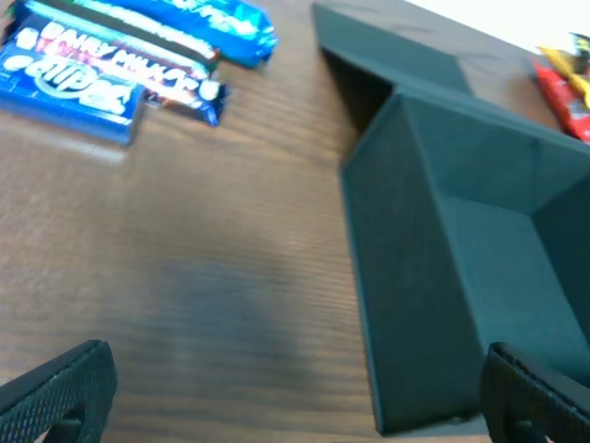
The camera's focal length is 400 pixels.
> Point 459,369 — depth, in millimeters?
About 167 mm
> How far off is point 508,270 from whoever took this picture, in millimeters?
About 316 mm
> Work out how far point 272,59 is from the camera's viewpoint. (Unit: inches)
About 13.9 in
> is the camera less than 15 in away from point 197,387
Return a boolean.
True
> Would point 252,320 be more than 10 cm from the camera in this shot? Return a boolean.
True
